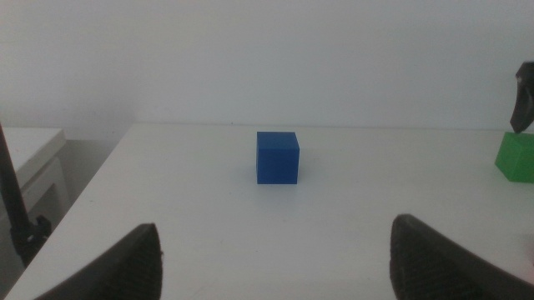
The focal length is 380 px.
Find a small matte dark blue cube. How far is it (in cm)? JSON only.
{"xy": [277, 146], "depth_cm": 47.3}
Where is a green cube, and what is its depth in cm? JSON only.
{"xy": [514, 162], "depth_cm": 50.0}
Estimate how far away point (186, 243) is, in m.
0.385
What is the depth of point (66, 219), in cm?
41.7
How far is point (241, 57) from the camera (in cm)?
59.8
